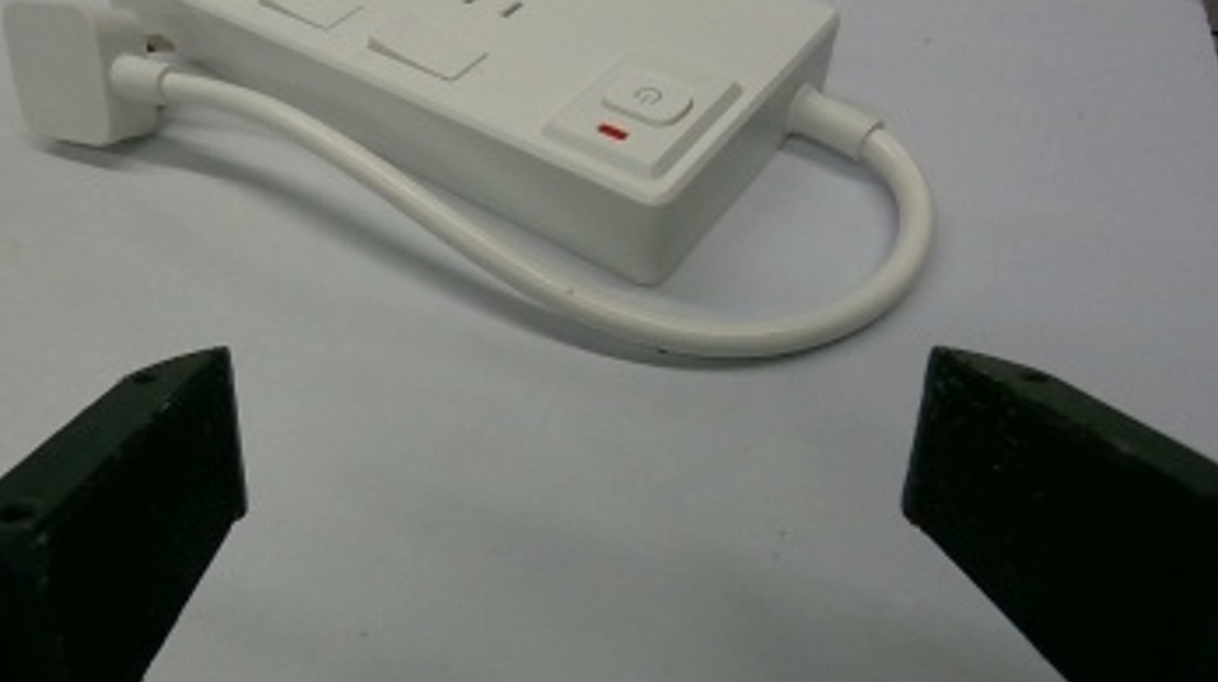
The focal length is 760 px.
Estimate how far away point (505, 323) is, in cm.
16.5
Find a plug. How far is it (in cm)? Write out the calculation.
Position in the image: (68, 40)
Endpoints: (70, 4), (92, 145)
Size in pixels = sqrt((92 - 70)**2 + (145 - 4)**2) = 143 px
True size ~ 3.6 cm
Depth = focal length * true size / size in pixels = 760 * 3.6 / 143 = 19.1 cm
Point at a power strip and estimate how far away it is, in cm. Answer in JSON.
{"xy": [568, 75], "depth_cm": 17.8}
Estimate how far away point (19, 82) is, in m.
0.21
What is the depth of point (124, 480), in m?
0.07
